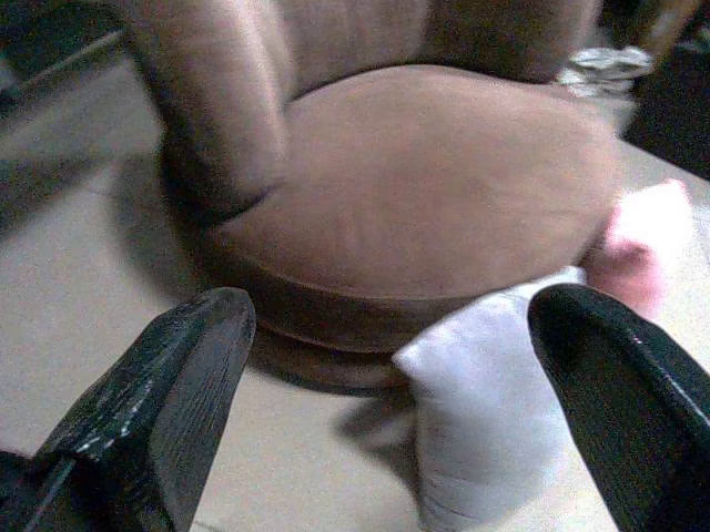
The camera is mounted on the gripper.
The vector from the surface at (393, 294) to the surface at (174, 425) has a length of 20.9 in.
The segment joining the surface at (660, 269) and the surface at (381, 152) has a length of 19.0 in.
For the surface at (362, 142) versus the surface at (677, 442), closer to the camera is the surface at (677, 442).
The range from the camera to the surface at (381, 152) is 27.4 in.
